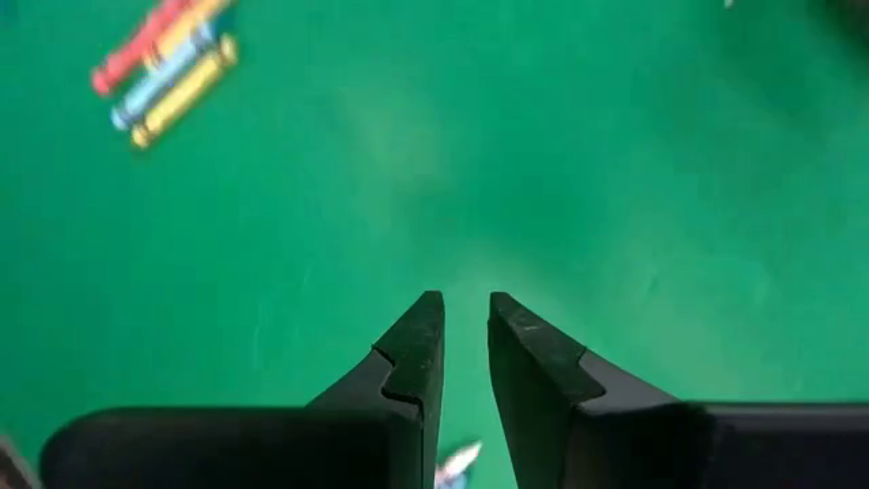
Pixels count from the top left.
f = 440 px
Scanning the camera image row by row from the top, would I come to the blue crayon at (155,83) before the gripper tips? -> Yes.
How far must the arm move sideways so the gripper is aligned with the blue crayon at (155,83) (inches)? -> About 6.3 inches left.
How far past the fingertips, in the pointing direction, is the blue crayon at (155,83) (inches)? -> 6.0 inches forward.
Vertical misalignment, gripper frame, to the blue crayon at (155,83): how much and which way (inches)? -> Offset is 2.1 inches up.
